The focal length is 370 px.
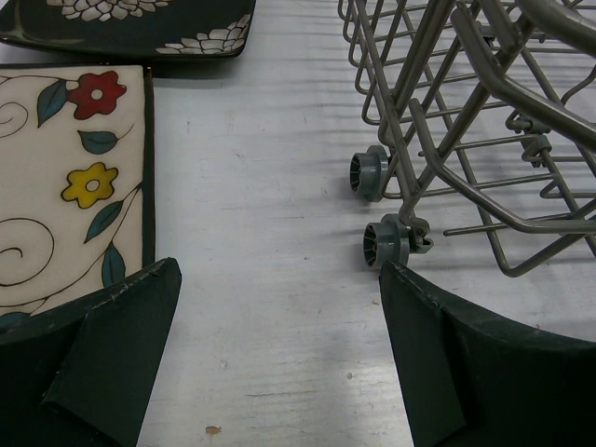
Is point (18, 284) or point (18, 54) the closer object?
point (18, 284)

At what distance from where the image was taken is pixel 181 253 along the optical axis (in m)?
0.21

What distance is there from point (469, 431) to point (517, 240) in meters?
0.20

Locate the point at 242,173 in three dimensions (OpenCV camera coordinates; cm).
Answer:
(-3.3, -3.6, 24.8)

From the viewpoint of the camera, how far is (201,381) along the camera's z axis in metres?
0.18

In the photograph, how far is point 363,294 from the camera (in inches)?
8.28

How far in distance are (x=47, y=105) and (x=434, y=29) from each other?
252 millimetres

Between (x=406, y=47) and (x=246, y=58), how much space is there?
0.483ft

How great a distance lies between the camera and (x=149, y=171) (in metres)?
0.23

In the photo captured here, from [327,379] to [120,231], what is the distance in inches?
5.45

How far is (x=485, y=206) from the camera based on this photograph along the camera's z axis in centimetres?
12.9

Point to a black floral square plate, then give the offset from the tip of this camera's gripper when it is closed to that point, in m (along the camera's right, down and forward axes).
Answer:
[140, 19], offset (-0.127, -0.199, 0.167)

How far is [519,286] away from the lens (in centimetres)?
22.1

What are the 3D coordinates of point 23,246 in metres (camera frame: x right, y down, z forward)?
(-0.148, 0.011, 0.200)

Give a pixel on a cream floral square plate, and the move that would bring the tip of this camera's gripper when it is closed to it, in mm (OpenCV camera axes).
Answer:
[65, 177], offset (-134, -47, 75)

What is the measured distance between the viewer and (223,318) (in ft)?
0.65

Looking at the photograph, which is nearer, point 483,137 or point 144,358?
point 144,358

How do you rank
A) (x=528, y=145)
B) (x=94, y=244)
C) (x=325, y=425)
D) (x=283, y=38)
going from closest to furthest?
1. (x=325, y=425)
2. (x=94, y=244)
3. (x=528, y=145)
4. (x=283, y=38)

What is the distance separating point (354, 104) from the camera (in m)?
0.29
